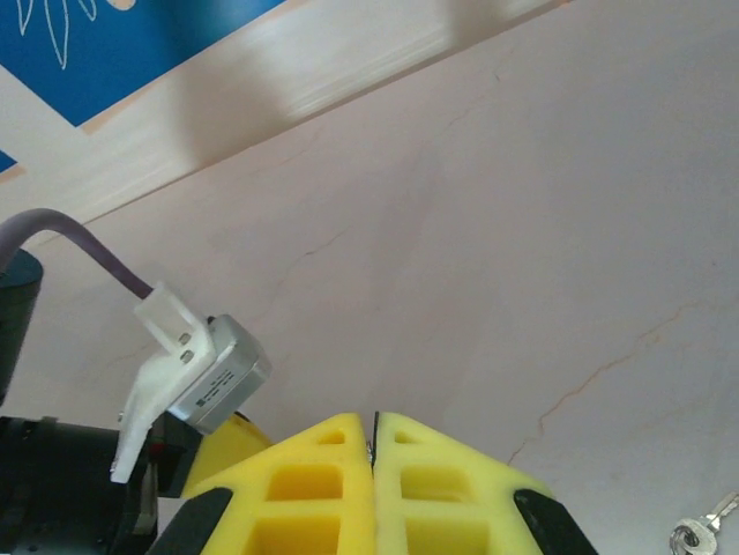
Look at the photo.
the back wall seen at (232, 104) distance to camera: 58 centimetres
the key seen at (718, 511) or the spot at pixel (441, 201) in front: the key seen at (718, 511)
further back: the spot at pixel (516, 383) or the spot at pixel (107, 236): the spot at pixel (107, 236)
